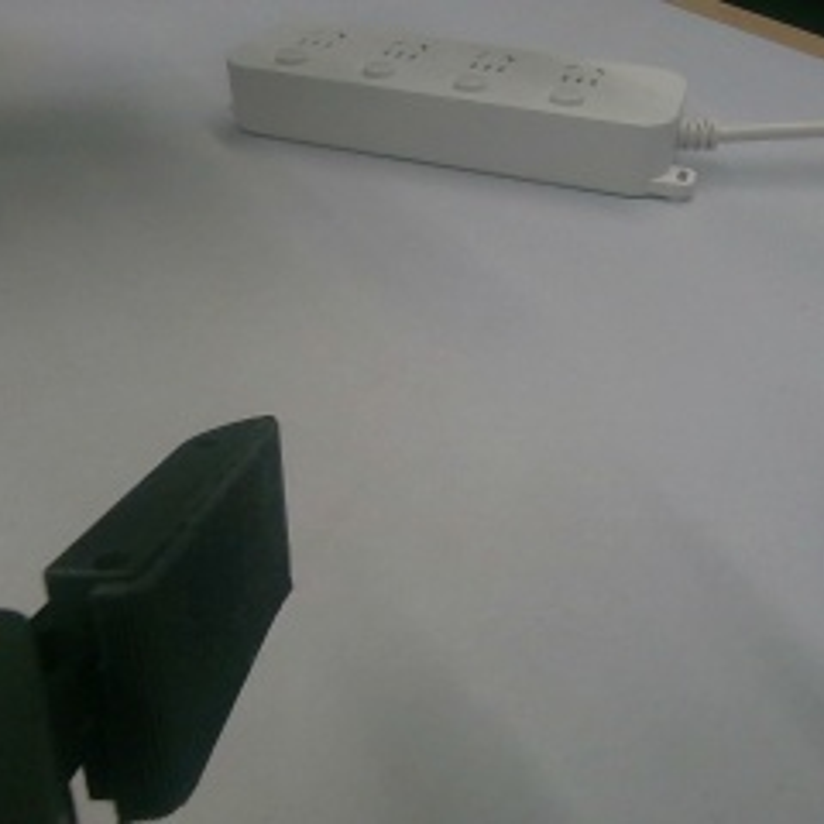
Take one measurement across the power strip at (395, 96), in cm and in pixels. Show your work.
Real size ≈ 19.3 cm
Opposite edges: (230, 73), (679, 137)
Size in pixels = √((679 - 230)² + (137 - 73)²) = 454 px
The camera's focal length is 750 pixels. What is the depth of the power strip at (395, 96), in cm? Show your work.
Depth = focal length × real size / size in pixels = 750 × 19.3 / 454 = 31.9 cm
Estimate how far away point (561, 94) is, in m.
0.30
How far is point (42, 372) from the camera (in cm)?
21.8
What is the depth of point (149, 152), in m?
0.32
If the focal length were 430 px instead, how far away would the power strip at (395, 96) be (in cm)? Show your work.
Depth = focal length × real size / size in pixels = 430 × 19.3 / 454 = 18.3 cm
